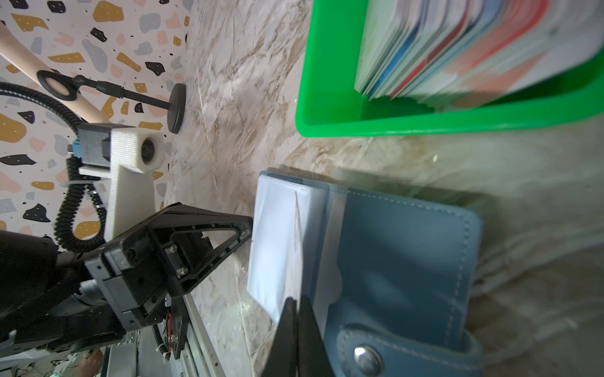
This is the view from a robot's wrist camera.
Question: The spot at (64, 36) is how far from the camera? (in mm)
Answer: The picture puts the spot at (64, 36) at a depth of 472 mm.

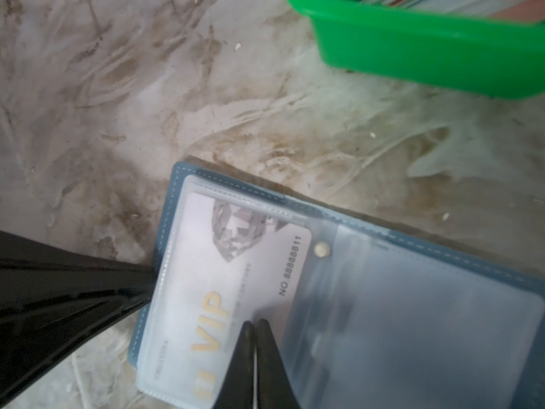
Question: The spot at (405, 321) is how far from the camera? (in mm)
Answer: The picture puts the spot at (405, 321) at a depth of 92 mm.

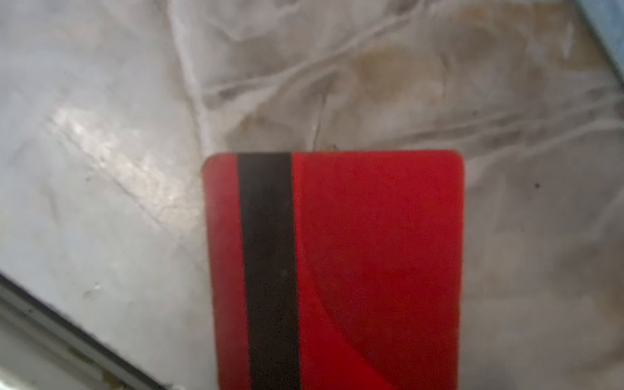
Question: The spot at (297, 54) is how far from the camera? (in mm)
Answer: The picture puts the spot at (297, 54) at a depth of 82 mm.

